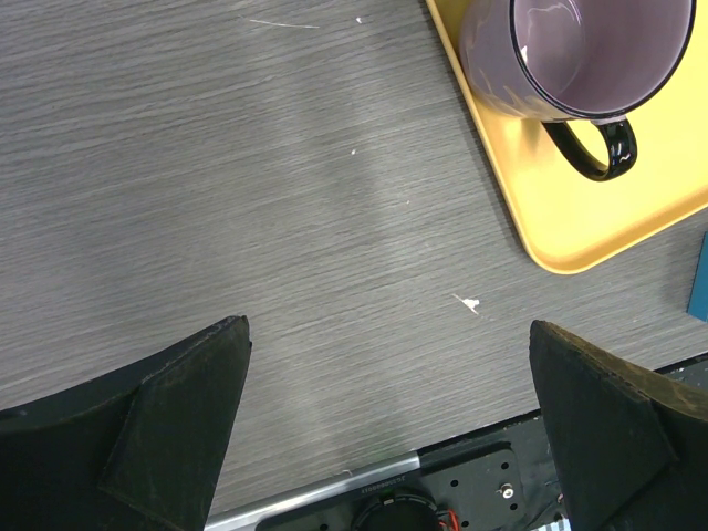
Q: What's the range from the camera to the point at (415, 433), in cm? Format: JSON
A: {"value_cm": 34.5}
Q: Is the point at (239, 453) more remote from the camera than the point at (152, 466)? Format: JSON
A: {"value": true}
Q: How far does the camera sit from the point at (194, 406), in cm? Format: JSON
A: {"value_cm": 11.1}
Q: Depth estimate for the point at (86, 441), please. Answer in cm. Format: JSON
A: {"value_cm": 7.4}
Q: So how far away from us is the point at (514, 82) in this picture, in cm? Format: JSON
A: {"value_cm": 21.5}
